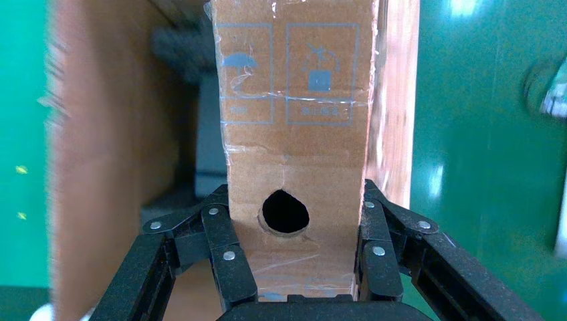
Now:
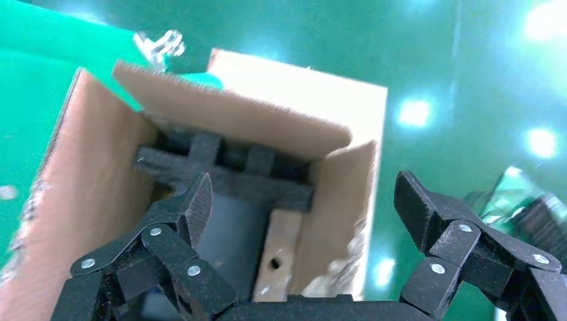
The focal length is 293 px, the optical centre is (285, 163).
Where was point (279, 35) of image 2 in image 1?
out of view
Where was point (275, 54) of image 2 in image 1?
out of view
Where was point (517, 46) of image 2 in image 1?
out of view
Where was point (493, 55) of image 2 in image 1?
out of view
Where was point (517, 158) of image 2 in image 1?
out of view
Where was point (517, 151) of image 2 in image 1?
out of view
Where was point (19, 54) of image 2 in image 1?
out of view
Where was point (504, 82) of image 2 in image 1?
out of view
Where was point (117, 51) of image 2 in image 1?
out of view
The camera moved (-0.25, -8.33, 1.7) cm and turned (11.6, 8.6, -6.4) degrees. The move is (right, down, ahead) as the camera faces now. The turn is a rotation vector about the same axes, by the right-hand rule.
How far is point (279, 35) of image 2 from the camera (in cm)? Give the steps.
Same point in image 1: out of view, so can't triangulate
Depth by eye: about 48.3 cm
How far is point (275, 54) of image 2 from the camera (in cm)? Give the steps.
Same point in image 1: out of view, so can't triangulate
Depth by eye: about 48.0 cm
